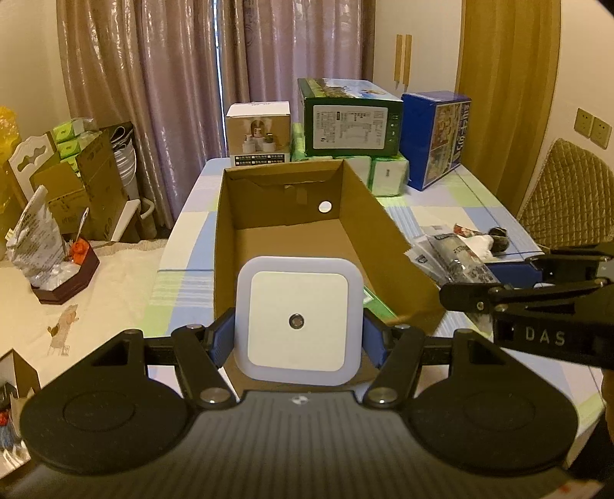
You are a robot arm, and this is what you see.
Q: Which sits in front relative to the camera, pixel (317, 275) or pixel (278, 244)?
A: Pixel (317, 275).
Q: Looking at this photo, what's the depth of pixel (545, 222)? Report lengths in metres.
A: 0.778 m.
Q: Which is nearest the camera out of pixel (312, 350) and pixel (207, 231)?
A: Pixel (312, 350).
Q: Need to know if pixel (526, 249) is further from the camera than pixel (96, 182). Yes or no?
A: No.
